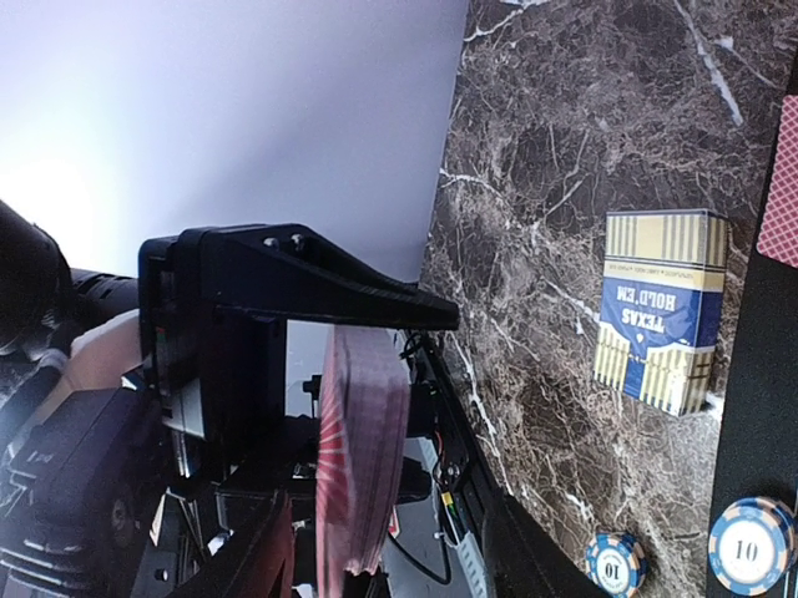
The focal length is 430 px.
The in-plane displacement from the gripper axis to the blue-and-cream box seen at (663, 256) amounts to 12.4 centimetres to the right and 3.4 centimetres up.
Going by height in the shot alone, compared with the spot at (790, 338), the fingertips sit lower.
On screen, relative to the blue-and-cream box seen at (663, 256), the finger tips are lower.
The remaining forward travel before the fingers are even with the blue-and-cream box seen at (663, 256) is 9.5 centimetres.
